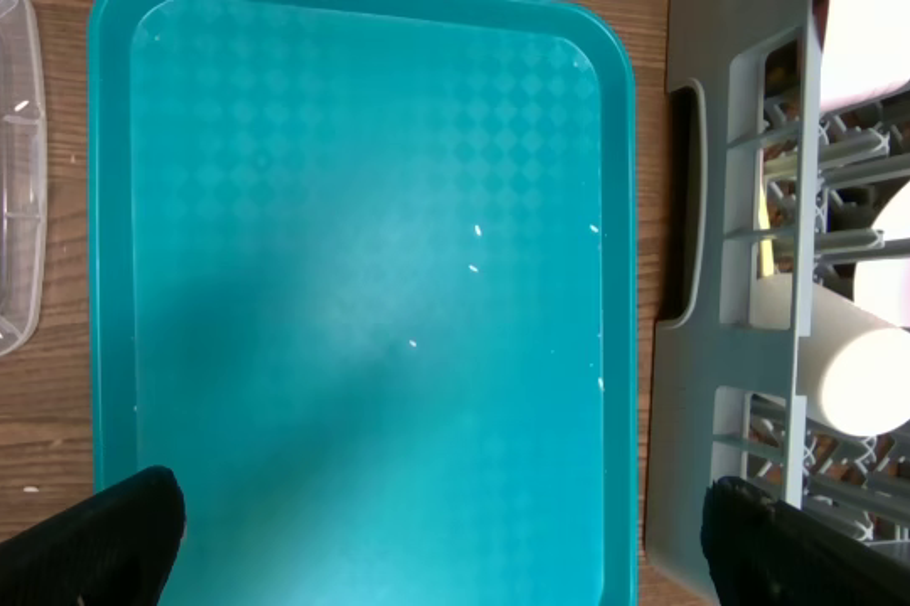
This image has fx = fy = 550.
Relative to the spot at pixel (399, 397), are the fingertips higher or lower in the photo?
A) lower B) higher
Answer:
A)
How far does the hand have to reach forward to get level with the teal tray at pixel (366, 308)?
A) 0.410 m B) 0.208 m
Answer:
B)
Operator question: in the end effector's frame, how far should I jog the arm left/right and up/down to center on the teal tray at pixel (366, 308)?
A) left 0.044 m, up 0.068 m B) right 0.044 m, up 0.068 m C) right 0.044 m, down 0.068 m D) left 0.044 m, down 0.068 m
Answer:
D)
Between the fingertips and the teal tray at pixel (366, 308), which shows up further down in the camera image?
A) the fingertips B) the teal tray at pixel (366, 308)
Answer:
A)
